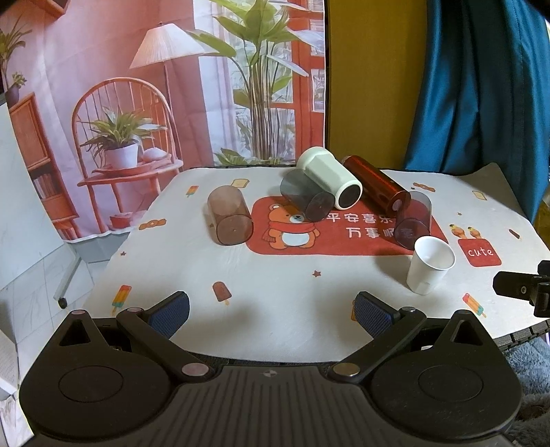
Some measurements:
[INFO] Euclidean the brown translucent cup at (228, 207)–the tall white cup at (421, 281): 31.2 centimetres.
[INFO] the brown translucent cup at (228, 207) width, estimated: 5.7 centimetres.
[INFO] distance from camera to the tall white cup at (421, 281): 30.3 centimetres.
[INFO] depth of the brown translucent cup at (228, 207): 40.8 centimetres.
